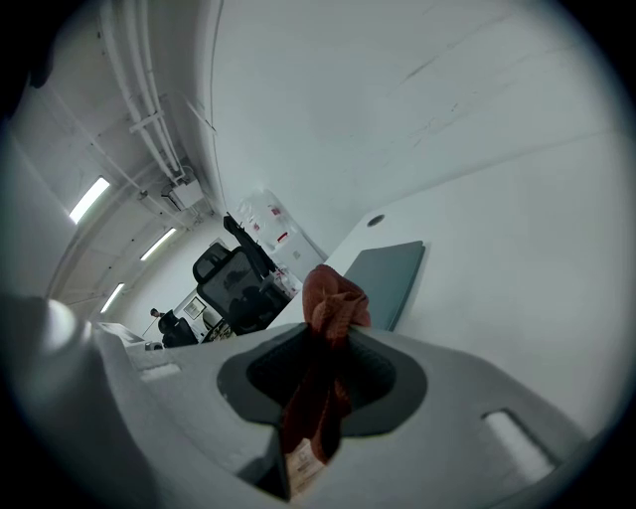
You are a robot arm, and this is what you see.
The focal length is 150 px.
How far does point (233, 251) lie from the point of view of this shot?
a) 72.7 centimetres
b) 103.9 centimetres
b
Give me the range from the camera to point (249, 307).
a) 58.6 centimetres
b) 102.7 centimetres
b
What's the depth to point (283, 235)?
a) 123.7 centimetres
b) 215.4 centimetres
a
